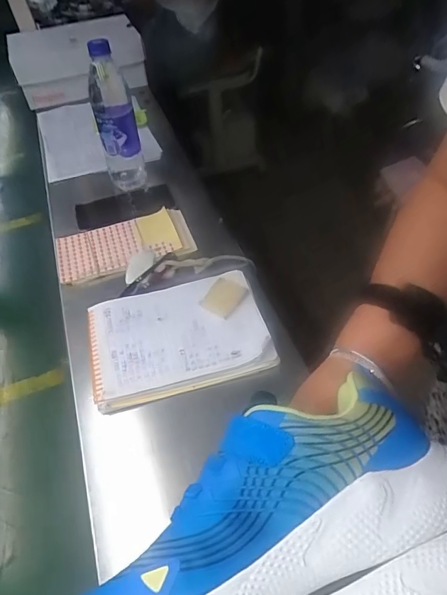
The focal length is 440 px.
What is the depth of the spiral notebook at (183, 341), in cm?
55.1
